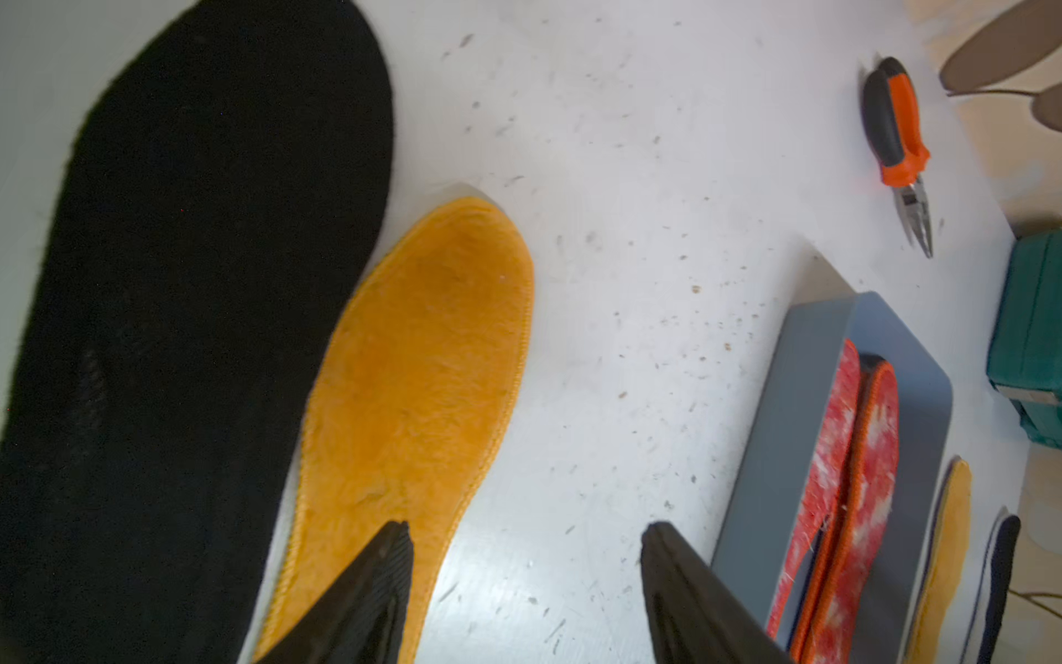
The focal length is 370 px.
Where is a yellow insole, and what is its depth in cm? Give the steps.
Position in the image: (422, 369)
Endpoints: (307, 406), (486, 472)
Size in the image = √((486 − 307)² + (472 − 406)²) = 191 px
True size ≈ 7.4 cm
Distance = focal length × true size / size in the image = 370 × 7.4 / 191 = 14.3 cm
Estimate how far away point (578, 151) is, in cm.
18.2
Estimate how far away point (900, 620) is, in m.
0.279
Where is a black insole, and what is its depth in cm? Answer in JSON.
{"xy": [219, 211], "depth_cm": 12.0}
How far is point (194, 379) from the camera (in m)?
0.117
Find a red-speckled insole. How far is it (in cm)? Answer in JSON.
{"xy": [835, 434], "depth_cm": 26.0}
